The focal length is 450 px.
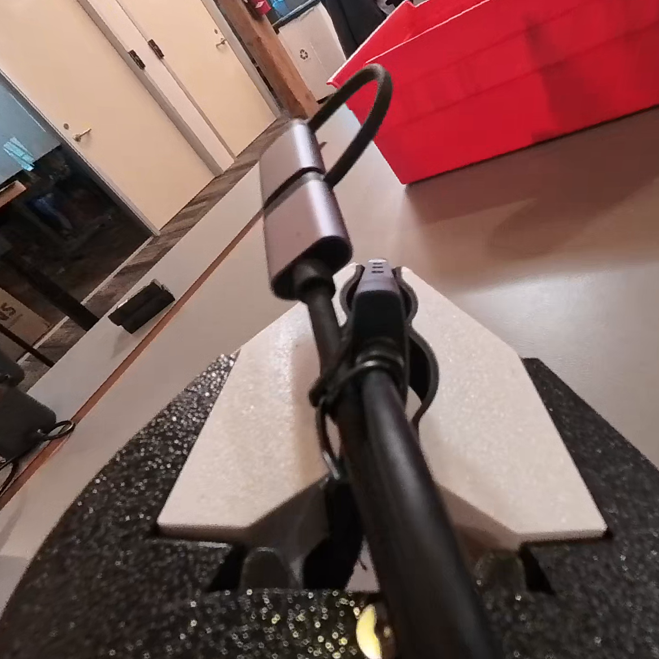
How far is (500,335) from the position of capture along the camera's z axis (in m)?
0.21

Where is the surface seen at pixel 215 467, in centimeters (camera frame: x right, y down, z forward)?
(-1.7, 2.2, 7.5)

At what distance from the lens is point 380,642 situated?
0.176 feet

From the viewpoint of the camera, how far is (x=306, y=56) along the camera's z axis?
4275 mm

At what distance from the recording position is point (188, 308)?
45.8cm

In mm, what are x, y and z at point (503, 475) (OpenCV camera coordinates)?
(28, 23, 69)

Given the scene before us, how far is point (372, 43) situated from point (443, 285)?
262 mm

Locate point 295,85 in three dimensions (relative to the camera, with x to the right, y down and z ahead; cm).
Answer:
(-23.1, -190.0, 352.0)

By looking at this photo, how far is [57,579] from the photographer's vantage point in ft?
0.21

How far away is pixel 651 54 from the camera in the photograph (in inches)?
9.63

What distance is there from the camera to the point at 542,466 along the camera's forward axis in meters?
0.07

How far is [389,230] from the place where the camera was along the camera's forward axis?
350 mm

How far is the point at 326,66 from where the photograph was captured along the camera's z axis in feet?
13.96

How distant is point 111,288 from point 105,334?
3.42 meters
